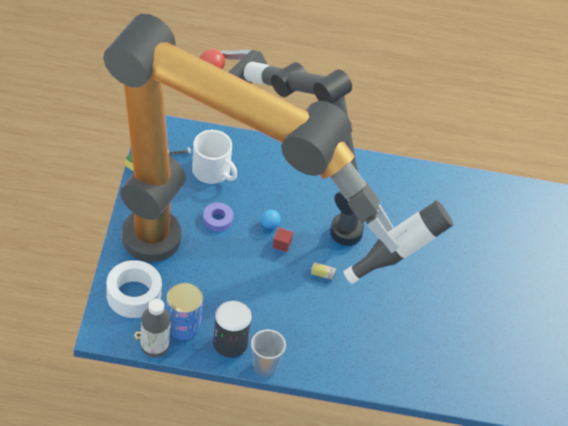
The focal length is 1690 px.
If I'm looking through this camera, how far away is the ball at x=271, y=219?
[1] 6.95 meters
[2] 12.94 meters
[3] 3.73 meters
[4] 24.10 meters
3
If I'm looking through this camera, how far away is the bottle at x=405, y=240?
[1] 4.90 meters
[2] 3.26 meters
2
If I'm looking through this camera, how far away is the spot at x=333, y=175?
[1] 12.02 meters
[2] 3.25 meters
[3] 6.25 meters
2
